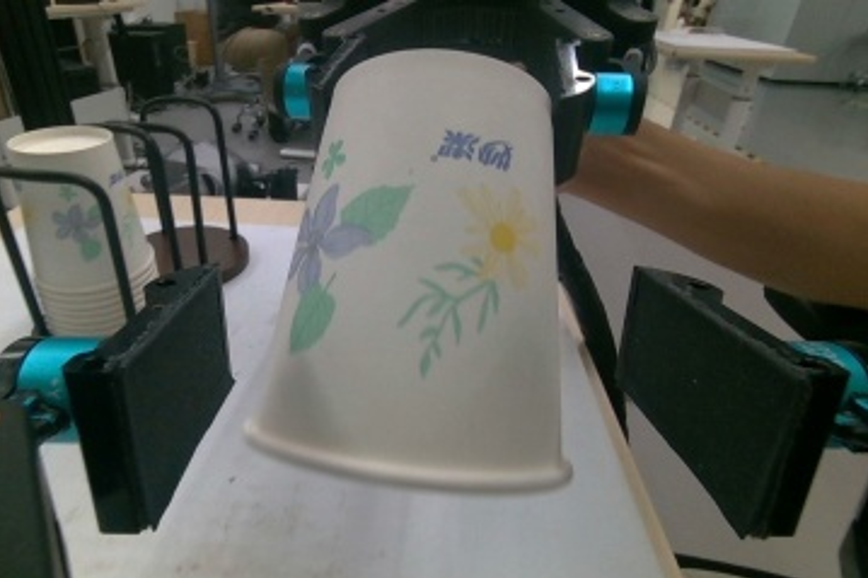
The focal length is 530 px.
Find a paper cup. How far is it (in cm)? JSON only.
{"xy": [409, 400], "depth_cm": 9.8}
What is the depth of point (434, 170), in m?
0.110
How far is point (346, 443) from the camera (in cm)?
9.8
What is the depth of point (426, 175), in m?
0.110
